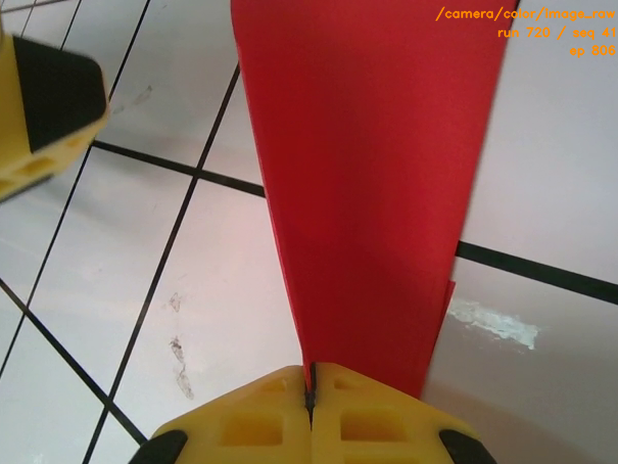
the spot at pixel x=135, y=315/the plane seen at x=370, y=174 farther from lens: the spot at pixel x=135, y=315
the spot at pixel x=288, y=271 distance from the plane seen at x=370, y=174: 1.4 inches
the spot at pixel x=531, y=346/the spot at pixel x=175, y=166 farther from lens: the spot at pixel x=175, y=166
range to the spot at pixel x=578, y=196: 3.5 inches
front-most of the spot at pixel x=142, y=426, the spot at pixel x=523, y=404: the spot at pixel x=523, y=404
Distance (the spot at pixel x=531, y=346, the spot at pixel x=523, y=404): 0.5 inches
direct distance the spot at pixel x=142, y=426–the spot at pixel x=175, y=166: 4.1 inches
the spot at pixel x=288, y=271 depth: 4.7 inches
